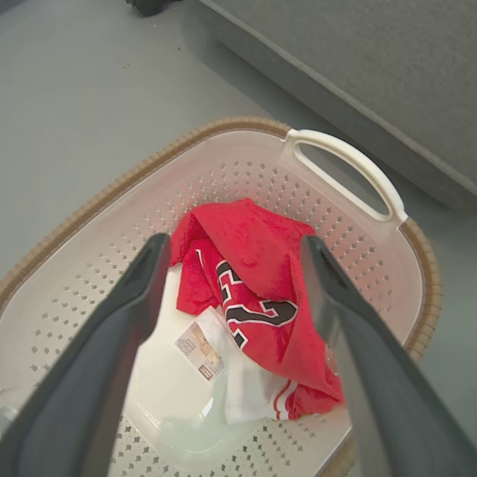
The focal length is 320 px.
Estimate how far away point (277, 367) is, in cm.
25.1
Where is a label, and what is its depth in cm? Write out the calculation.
Position in the image: (200, 341)
Endpoints: (184, 332), (217, 370)
Span in the image = sqrt((217 - 184)^2 + (370 - 332)^2) = 50 px
Actual span ≈ 5.2 cm
Distance = focal length * actual span / span in the image = 320 * 5.2 / 50 = 33.3 cm
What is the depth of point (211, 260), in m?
0.333
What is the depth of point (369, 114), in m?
0.326
